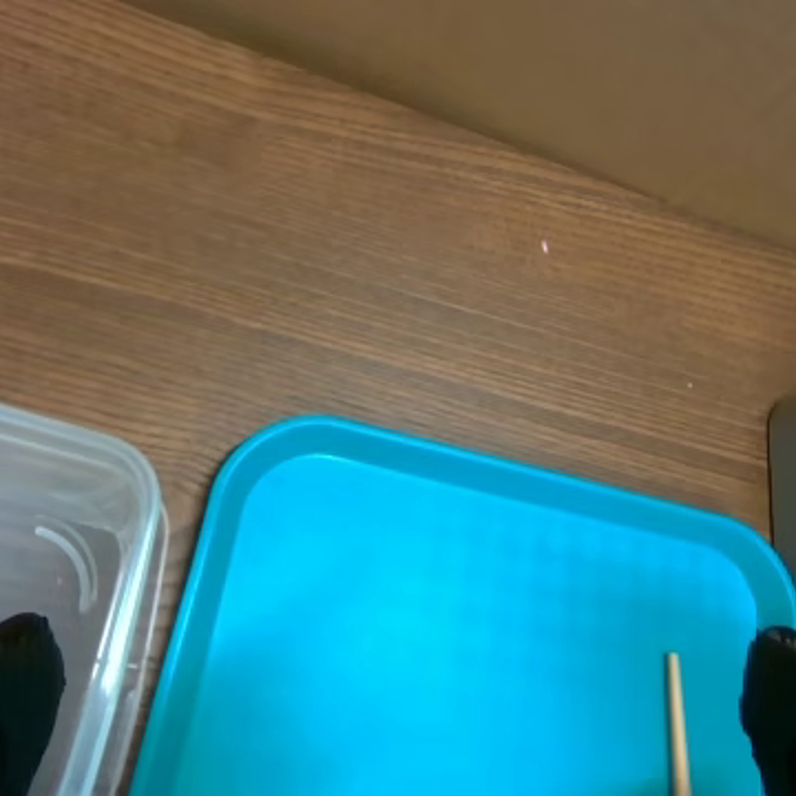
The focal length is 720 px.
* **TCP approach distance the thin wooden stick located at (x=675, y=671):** 18.8 cm
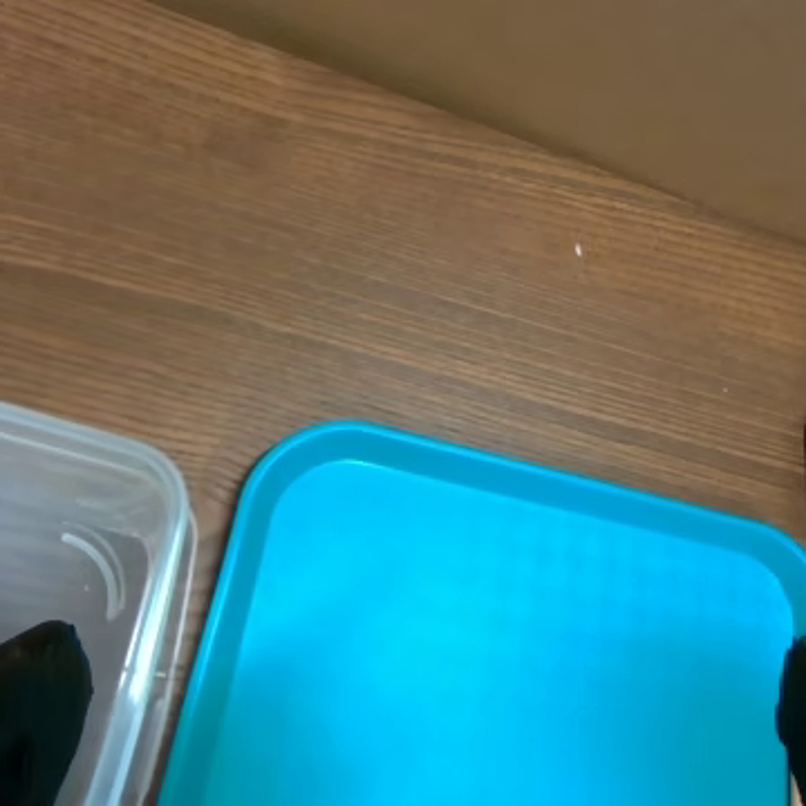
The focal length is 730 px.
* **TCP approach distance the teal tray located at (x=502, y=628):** 18.3 cm
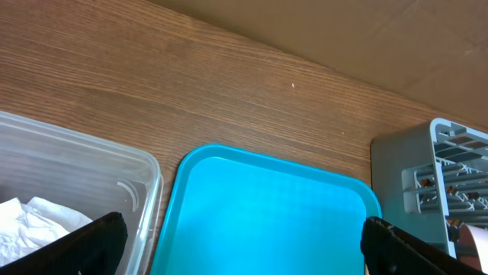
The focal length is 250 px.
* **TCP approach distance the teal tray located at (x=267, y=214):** 18.3 cm
